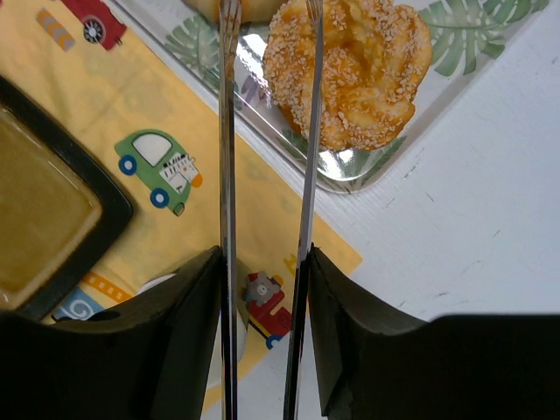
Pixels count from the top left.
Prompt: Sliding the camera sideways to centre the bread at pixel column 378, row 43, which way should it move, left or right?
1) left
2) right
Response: 2

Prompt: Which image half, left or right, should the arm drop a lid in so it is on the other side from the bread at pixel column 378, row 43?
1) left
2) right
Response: 1

